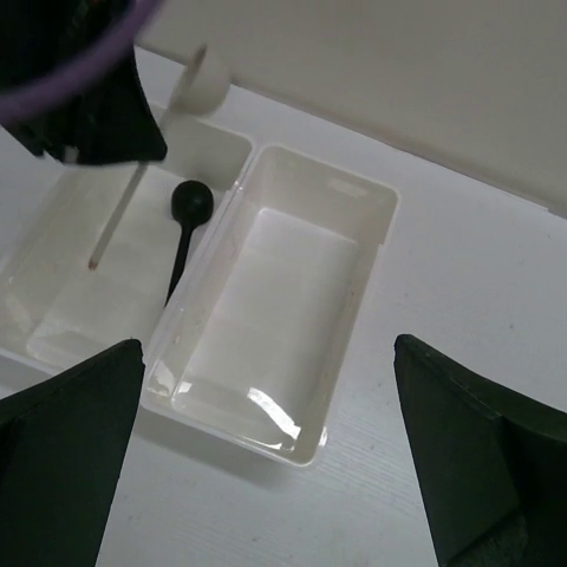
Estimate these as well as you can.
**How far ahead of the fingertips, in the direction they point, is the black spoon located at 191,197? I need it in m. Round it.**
0.30 m.

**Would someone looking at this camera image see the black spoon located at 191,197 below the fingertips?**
No.

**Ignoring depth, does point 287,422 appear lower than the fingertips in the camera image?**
Yes.

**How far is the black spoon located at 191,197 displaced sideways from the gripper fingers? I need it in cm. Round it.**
9 cm left.

